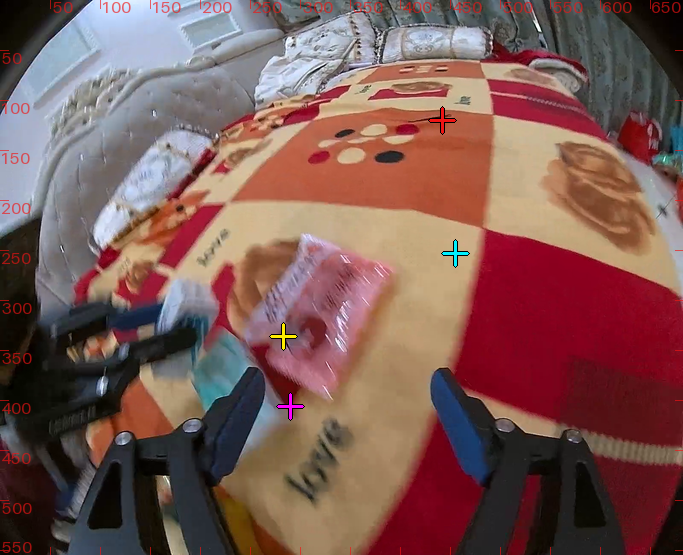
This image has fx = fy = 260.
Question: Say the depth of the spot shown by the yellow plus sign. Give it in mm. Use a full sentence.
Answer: The spot shown by the yellow plus sign lies at roughly 155 mm from the camera.

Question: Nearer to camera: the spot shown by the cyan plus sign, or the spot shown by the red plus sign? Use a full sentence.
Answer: Between the spot shown by the cyan plus sign and the spot shown by the red plus sign, the lens is nearest to the spot shown by the cyan plus sign.

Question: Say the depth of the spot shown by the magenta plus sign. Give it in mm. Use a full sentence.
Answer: The picture puts the spot shown by the magenta plus sign at a depth of 160 mm.

